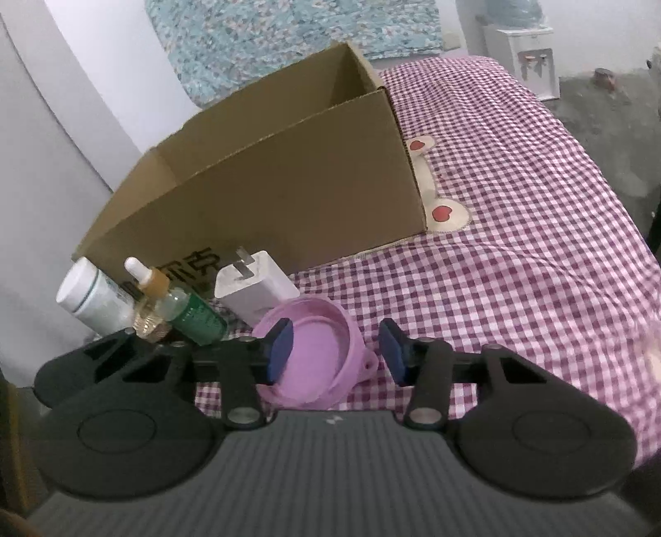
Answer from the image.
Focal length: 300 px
(1) How far into the scene is pixel (236,18), counting from the camera in centimeters? No need to be exact. Answer in JSON.
Solution: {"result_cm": 107}
(2) Pixel (236,18) is how far from pixel (321,30) in centimeters? No need to be exact. Answer in JSON.
Solution: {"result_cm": 42}
(3) Which object has the greater depth, pixel (153,134) or pixel (276,126)? Answer in JSON.
Solution: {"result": "pixel (153,134)"}
(4) Find the distance between pixel (321,30) and the camera. (in centimeters) No need to be exact. Answer in JSON.
Solution: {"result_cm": 114}
(5) Hey, which is nearer the camera, pixel (580,302) or pixel (469,191)? Answer in JSON.
Solution: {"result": "pixel (580,302)"}
